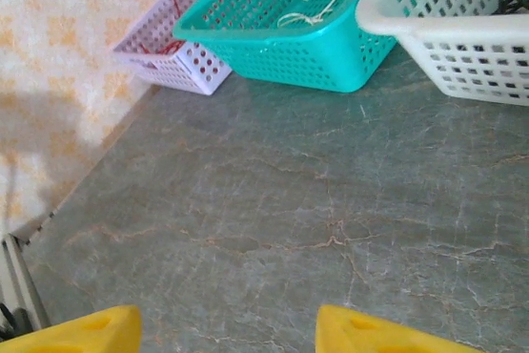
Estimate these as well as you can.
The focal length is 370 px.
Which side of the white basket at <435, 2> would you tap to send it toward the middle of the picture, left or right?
right
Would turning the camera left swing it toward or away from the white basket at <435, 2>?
away from
